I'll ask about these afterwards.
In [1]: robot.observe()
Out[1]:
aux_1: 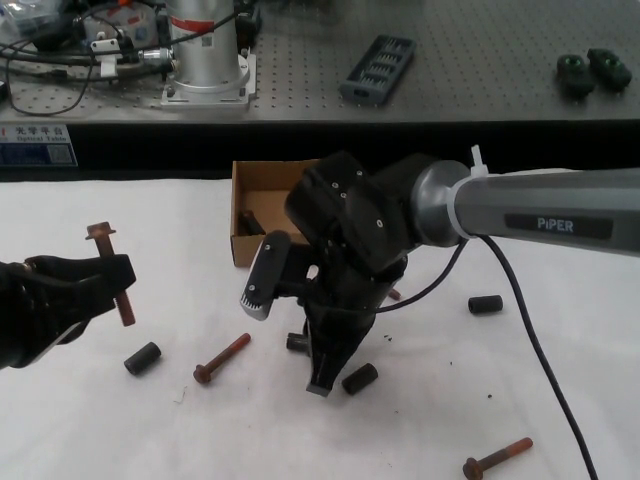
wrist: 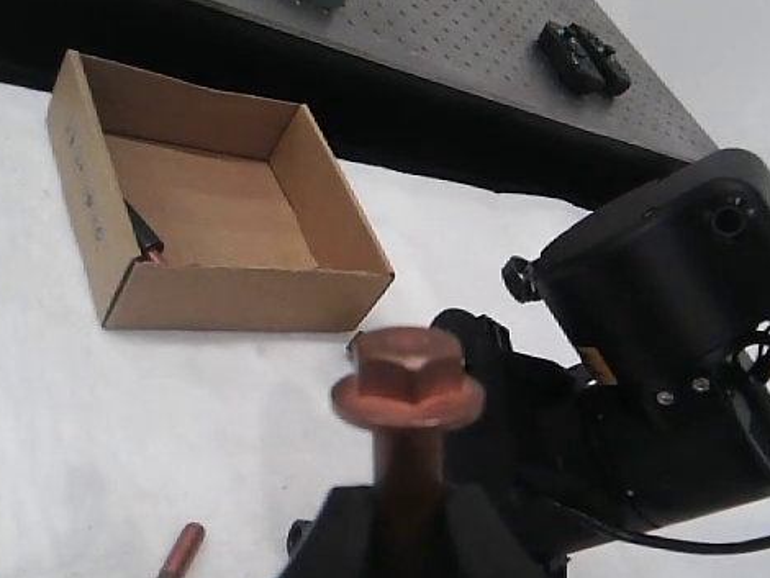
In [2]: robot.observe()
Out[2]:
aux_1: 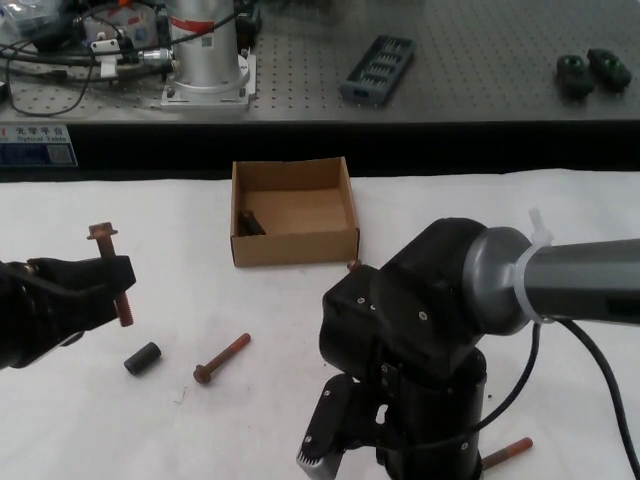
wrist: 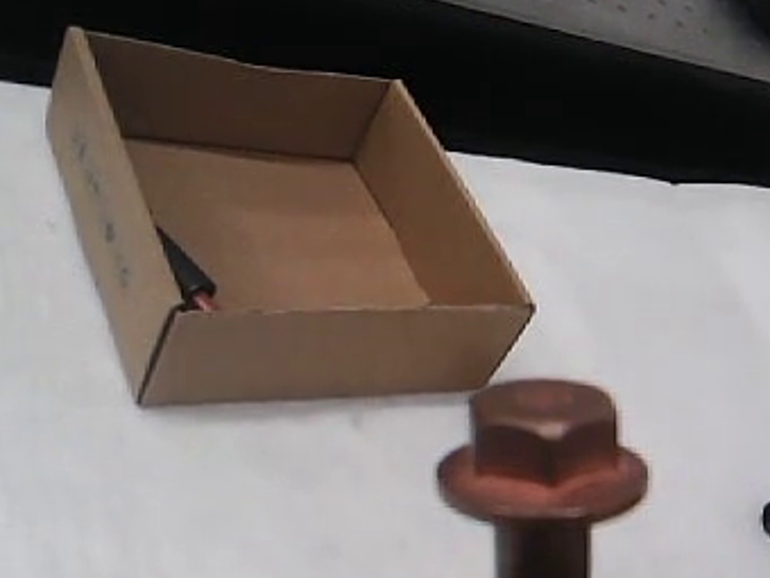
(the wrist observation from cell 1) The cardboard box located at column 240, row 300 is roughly 15.8 centimetres across.
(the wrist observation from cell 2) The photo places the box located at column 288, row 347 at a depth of 39.9 centimetres.
